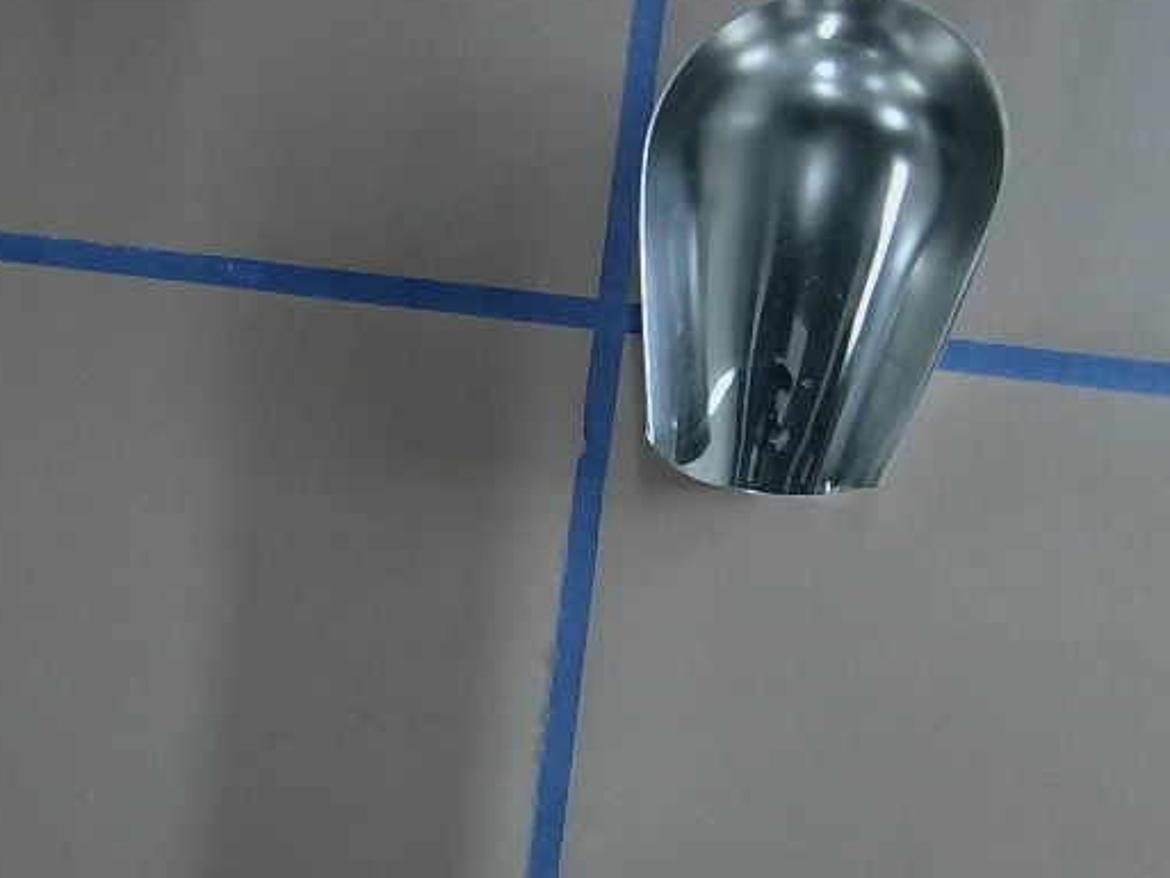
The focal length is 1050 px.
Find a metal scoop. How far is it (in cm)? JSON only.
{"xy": [824, 153], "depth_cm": 29.7}
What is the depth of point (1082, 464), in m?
0.322
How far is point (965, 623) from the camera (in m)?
0.325
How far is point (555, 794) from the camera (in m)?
0.338
